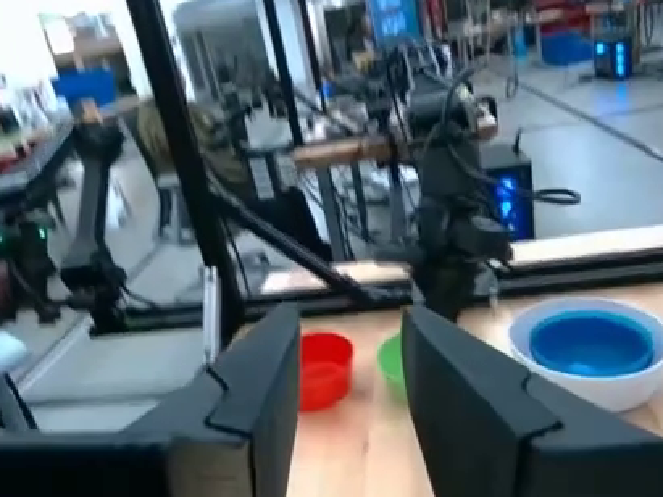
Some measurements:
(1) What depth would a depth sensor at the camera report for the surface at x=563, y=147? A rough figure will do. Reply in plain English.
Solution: The depth is 449 centimetres.
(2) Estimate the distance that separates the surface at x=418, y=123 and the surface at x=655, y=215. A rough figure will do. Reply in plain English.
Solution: Best guess: 290 centimetres.
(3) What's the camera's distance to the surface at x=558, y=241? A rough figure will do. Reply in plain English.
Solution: It's 93 centimetres away.
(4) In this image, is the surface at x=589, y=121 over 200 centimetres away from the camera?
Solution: yep
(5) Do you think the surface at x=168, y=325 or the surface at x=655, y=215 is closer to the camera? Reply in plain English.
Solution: That would be the surface at x=168, y=325.
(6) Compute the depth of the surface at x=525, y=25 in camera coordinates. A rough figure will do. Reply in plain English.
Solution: Maybe 565 centimetres.
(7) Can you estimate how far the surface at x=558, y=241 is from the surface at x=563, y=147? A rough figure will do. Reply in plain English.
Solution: Just about 398 centimetres.
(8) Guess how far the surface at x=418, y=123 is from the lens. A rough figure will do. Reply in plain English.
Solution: About 65 centimetres from the camera.
